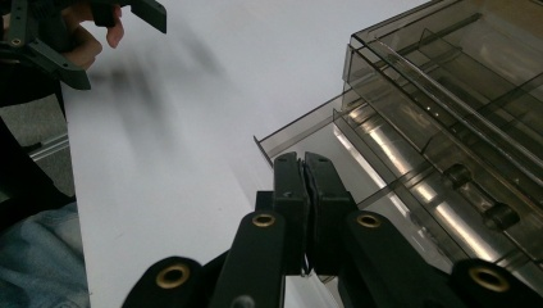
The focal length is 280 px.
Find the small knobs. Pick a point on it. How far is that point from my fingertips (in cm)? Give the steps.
Where the fingertips would meet: pixel (293, 170), depth ≈ 11.2 cm
Small knobs: pixel (500, 216), depth ≈ 12.8 cm
Ahead = object depth - fingertip depth = 12.8 - 11.2 = 1.6 cm
Right of the fingertips ≈ 9.7 cm
Down from the fingertips ≈ 2.2 cm
Distance = √(ahead² + right² + down²) = √(1.6² + 9.7² + 2.2²) = 10.1 cm
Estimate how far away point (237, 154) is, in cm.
27.1
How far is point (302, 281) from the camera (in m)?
0.20
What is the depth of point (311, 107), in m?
0.29
